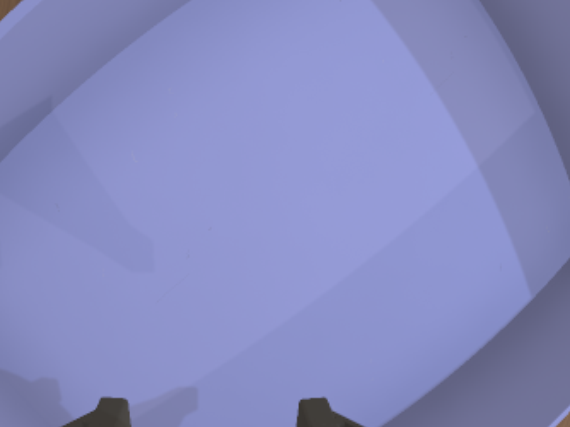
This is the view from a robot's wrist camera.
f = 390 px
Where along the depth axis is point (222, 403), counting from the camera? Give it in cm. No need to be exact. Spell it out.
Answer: fifteen centimetres
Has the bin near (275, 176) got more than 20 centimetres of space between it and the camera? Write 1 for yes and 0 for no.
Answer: 0
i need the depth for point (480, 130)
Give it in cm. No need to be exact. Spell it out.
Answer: sixteen centimetres
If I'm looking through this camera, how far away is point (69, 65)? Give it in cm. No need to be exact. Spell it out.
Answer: eleven centimetres
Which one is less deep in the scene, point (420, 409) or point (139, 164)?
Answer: point (139, 164)
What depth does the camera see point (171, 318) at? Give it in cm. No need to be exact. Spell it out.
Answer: fourteen centimetres
